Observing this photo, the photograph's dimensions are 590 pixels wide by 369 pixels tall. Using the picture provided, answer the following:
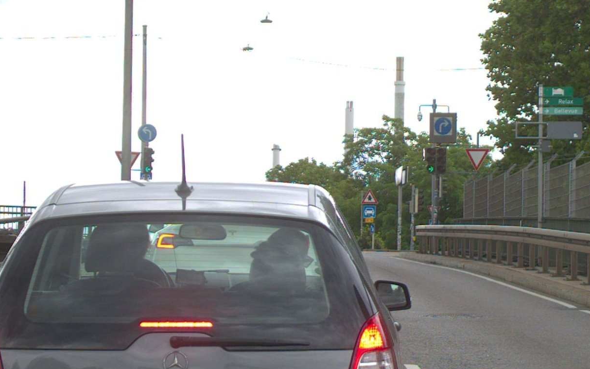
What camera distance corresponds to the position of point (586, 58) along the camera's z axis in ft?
126

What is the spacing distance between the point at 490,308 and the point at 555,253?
11.4m

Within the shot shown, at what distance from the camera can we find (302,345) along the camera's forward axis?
19.2ft

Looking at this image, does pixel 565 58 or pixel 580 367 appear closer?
pixel 580 367

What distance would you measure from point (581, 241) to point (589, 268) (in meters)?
0.54

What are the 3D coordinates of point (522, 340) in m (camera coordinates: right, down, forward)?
(2.41, 1.64, 17.66)

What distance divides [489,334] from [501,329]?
0.79m

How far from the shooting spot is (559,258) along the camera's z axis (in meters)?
30.1

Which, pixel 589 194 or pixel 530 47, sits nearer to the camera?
pixel 589 194

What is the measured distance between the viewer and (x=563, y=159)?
39.8m

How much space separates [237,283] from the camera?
5.76m

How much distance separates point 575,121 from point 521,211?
8.14ft

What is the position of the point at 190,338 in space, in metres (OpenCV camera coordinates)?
(-0.36, 0.53, 5.79)

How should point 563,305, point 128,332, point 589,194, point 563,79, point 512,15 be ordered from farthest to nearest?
point 563,79
point 512,15
point 589,194
point 563,305
point 128,332

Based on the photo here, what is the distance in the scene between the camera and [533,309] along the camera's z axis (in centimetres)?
2252

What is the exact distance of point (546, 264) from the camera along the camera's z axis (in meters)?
31.5

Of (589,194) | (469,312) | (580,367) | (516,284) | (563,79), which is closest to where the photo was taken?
(580,367)

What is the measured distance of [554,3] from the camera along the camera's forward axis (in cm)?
3626

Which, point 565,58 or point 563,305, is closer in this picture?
point 563,305

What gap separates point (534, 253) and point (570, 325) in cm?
1306

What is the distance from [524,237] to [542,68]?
315 inches

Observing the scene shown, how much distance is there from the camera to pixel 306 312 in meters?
6.15

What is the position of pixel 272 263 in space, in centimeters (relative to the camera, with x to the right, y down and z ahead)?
(-8, 28, 596)
